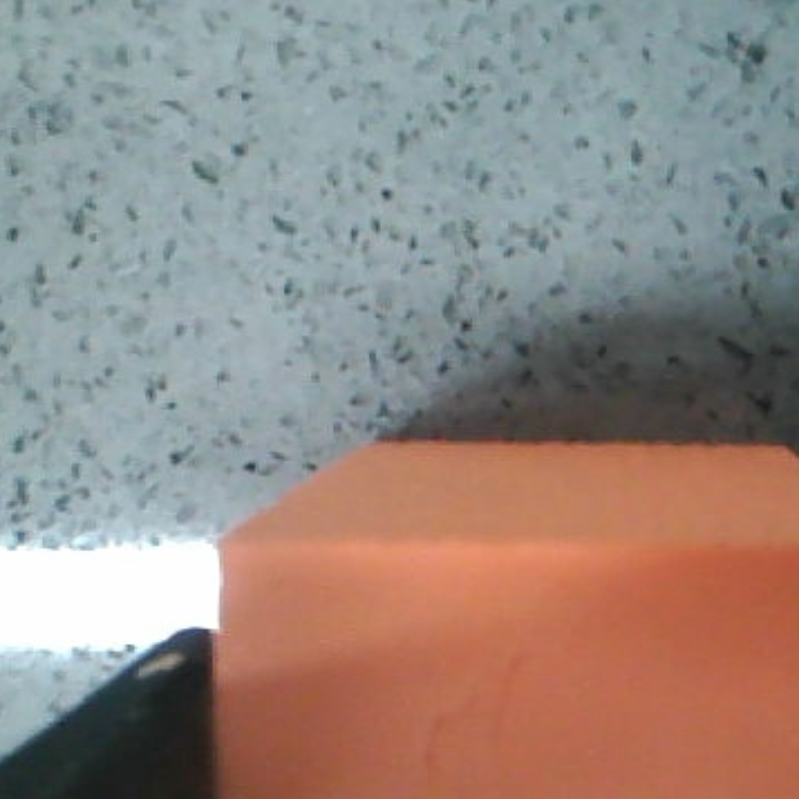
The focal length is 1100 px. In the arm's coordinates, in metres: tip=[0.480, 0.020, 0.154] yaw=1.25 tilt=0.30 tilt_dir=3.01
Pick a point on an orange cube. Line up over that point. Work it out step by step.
Orange cube: pixel (553, 692)
Spot straight below the gripper: (591, 701)
Gap right in the picture ≈ -0.002 m
Gap up in the picture ≈ 0.007 m
Picture right, in the arm's axes = (cos(yaw), sin(yaw)) = (cos(1.25), sin(1.25)) = (0.315, 0.949)
Picture up, in the arm's axes = (-sin(yaw), cos(yaw)) = (-0.949, 0.315)
Move = gap right × picture right + gap up × picture up = -0.002 × (0.315, 0.949) + 0.007 × (-0.949, 0.315) = (-0.007, 0.000) m
Target = tip + move = (0.480, 0.020) + (-0.007, 0.000) = (0.473, 0.020) m
Length of the move = √((-0.007)² + 0.000²) = 0.007 m
Already lined up (within 0.02 m)? 0.007 < 0.02, so yes
